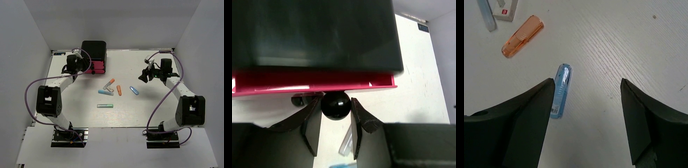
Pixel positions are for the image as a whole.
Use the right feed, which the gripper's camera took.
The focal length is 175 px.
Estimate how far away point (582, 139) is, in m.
0.268
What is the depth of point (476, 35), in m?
0.309
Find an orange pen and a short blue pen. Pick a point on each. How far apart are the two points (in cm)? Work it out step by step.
Orange pen: pixel (522, 36), depth ≈ 29.1 cm
Short blue pen: pixel (561, 90), depth ≈ 27.3 cm
Offset across the image ≈ 11.1 cm
Depth offset = 29.1 − 27.3 = 1.8 cm
Straight-line distance = √(offset across the image² + depth offset²) = √(11.1² + 1.8²) = 11.2 cm
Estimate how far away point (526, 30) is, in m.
0.292
